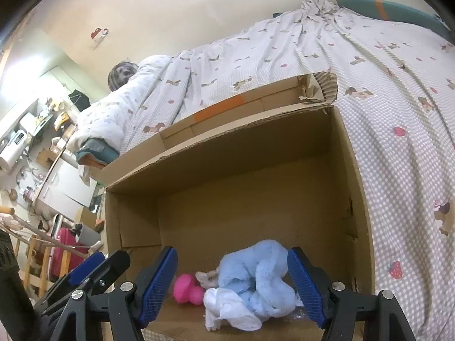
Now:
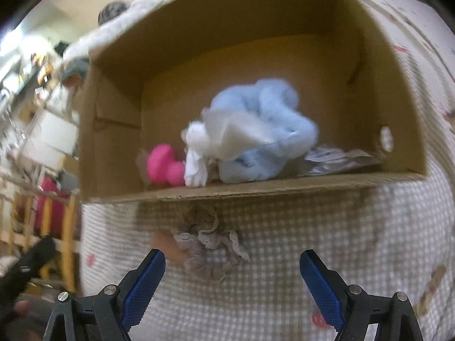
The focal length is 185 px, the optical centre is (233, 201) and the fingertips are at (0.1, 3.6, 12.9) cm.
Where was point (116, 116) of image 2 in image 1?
[138, 241]
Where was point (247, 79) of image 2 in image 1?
[253, 211]
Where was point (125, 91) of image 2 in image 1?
[143, 213]
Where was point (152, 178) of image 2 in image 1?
[178, 303]
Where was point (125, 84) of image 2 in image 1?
[142, 206]
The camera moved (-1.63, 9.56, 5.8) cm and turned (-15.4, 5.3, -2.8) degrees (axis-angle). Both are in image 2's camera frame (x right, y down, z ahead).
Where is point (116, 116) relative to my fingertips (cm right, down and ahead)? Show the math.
Same point in image 1: (138, 241)
Lens distortion: too large to triangulate
Depth ≈ 18.4 cm
Right of the camera ≈ -15.1 cm
Down from the camera ≈ -11.1 cm
Offset = (right, down, depth) - fingertips = (-15.1, -11.1, 18.4) - (0.1, 3.6, 12.9) = (-15.2, -14.7, 5.5) cm
Between the fingers? no
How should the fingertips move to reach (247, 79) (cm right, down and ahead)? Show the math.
Same point in image 1: (253, 211)
Lens distortion: too large to triangulate
Depth ≈ 17.2 cm
Right of the camera ≈ 1.5 cm
Down from the camera ≈ -13.7 cm
Offset = (right, down, depth) - fingertips = (1.5, -13.7, 17.2) - (0.1, 3.6, 12.9) = (1.4, -17.3, 4.3) cm
Between the fingers? no
